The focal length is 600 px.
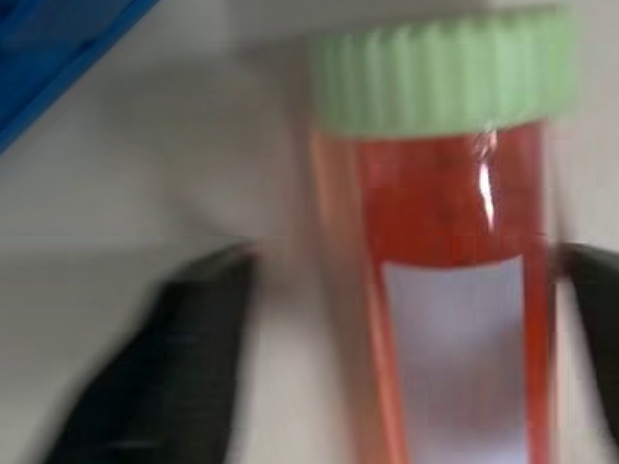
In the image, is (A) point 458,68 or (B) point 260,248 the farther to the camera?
(B) point 260,248

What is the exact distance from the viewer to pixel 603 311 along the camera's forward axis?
0.086 m

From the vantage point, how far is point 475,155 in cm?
8.3

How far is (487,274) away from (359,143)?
2.7 centimetres

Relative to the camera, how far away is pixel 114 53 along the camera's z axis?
0.346ft

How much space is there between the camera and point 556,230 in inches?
4.27

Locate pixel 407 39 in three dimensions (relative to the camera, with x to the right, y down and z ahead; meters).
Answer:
(0.013, -0.025, 0.074)

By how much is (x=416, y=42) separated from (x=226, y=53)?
4.1 centimetres

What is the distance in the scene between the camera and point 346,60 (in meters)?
0.079

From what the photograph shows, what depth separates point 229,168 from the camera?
111mm

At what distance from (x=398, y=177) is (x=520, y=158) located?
0.018 metres

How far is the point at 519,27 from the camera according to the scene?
0.075 m

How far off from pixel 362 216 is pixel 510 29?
1.37 inches

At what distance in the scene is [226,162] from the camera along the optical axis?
0.110 meters

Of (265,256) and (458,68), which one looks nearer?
(458,68)

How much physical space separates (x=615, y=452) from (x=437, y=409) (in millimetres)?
26

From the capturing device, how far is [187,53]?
104 millimetres

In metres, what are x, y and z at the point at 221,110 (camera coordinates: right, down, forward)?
(-0.015, -0.022, 0.107)

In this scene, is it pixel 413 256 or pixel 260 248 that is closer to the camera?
pixel 413 256

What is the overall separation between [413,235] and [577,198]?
1.58 inches

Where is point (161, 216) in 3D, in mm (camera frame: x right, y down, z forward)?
(-28, -3, 115)
